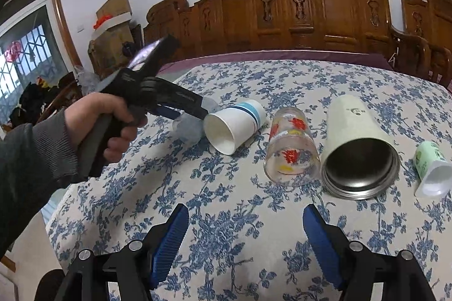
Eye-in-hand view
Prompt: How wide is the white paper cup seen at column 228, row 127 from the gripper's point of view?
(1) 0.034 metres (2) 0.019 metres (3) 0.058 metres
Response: (3) 0.058 metres

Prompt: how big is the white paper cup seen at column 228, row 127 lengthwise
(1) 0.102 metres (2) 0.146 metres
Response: (1) 0.102 metres

